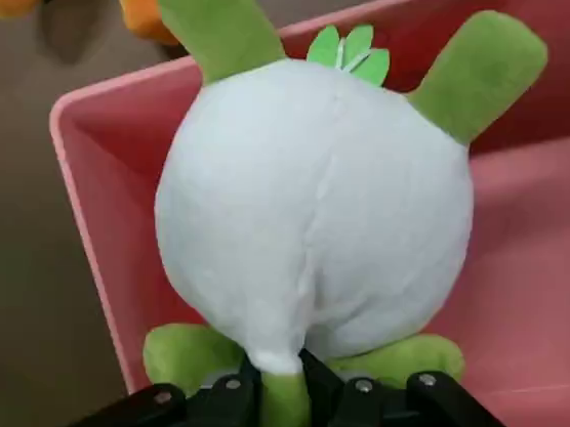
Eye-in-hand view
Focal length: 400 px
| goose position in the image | no goose visible |
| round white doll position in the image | 317,210 |
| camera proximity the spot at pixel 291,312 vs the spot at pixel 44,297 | the spot at pixel 291,312 |
